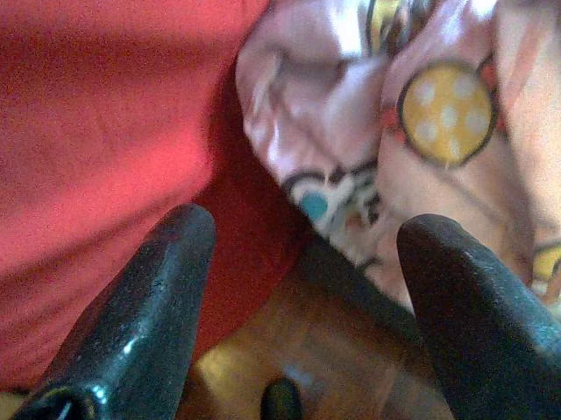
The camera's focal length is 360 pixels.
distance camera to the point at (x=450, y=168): 24.0 centimetres.
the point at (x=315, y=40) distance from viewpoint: 24.8 centimetres.
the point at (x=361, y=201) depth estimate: 30.7 centimetres.
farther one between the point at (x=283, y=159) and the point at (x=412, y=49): The point at (x=283, y=159).
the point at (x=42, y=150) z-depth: 12.5 centimetres.
